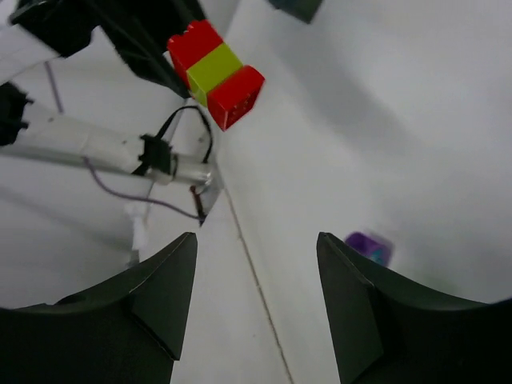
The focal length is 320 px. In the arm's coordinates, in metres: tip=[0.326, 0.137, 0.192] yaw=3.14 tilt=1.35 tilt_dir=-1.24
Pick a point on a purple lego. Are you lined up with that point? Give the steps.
Purple lego: pixel (374, 248)
Going straight down, the gripper lands at: (459, 264)
Gap right in the image ≈ -0.060 m
Gap up in the image ≈ 0.019 m
Image right, in the arm's axes = (cos(yaw), sin(yaw)) = (cos(3.14), sin(3.14)) = (-1.000, 0.002)
Image up, in the arm's axes = (-sin(yaw), cos(yaw)) = (-0.002, -1.000)
Move = gap right · image right + gap up · image up = -0.060 · (-1.000, 0.002) + 0.019 · (-0.002, -1.000) = (0.060, -0.019) m
Target = tip + move = (0.326, 0.137) + (0.060, -0.019) = (0.386, 0.118) m
Length of the move = √(0.060² + (-0.019)²) = 0.063 m
Lined up (within 0.02 m)? 0.063 ≥ 0.02, so no
